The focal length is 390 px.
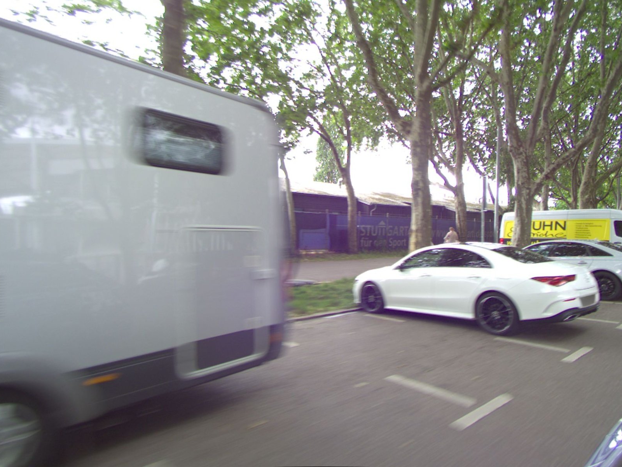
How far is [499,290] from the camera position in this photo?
5888 mm

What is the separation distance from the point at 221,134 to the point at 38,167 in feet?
4.66

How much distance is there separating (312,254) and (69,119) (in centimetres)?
1543

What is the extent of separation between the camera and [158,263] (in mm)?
2966

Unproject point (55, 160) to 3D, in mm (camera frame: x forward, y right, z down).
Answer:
(2498, -1621, -447)

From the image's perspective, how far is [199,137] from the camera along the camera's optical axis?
3319 millimetres

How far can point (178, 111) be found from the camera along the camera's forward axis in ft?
10.2

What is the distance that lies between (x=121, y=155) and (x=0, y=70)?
2.52ft

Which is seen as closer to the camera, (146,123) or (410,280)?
(146,123)

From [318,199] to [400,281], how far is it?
60.8 feet

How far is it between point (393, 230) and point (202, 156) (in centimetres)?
2039

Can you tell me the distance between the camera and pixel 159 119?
309cm

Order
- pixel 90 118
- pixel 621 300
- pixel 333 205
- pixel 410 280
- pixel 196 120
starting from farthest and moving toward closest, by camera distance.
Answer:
pixel 333 205
pixel 621 300
pixel 410 280
pixel 196 120
pixel 90 118

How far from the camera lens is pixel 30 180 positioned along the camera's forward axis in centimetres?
240

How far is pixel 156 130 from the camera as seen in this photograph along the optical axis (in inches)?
120

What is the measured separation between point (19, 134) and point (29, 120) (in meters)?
0.11

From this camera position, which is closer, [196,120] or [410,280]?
[196,120]

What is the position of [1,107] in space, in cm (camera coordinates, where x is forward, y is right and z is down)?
(229, -180, -70)

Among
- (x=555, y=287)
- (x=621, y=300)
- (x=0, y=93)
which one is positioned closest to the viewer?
(x=0, y=93)

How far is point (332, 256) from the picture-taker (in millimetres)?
17909

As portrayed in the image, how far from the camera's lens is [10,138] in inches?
91.2

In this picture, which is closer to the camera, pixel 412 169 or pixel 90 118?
pixel 90 118

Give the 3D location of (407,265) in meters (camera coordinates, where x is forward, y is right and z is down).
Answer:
(7.50, 1.89, 0.60)
